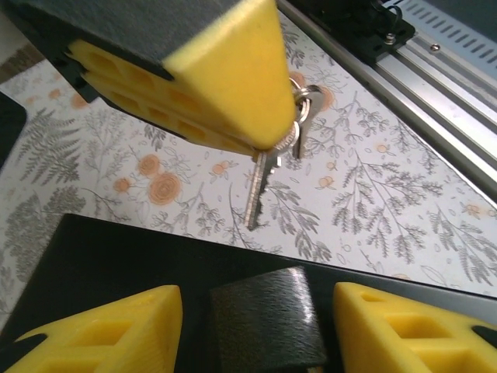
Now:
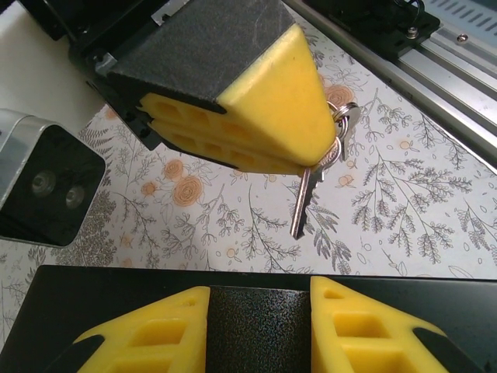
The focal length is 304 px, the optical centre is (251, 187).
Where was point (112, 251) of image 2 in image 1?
hidden
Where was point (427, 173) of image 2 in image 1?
[402, 177]
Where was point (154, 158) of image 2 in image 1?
[128, 152]
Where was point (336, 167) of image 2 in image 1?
[316, 168]
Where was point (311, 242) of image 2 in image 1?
[293, 242]
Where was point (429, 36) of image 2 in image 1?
[405, 43]
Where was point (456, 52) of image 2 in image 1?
[429, 60]
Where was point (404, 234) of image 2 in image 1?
[381, 235]
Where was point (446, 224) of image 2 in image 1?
[420, 226]
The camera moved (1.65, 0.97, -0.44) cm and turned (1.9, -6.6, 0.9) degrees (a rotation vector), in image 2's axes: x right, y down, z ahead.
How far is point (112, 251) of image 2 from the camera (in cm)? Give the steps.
Same point in image 1: hidden, so can't triangulate
Estimated depth ≈ 35.1 cm
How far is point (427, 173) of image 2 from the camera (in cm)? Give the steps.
Same point in image 1: (402, 177)
Lens distortion: small
With the camera's turn undone = (402, 177) rotated by (-1.9, 6.6, -0.9) degrees = (448, 184)
Disparity in x = 448 - 427 = 21 px
Pixels from centre = 448 - 251 = 197 px
Depth = (focal length · move right - pixels from centre · move ahead) / disparity = (304 · 1.65 - 197 · (-0.44)) / 21 = (501.6 - (-86.68)) / 21 = 588.28 / 21 = 28.0 cm
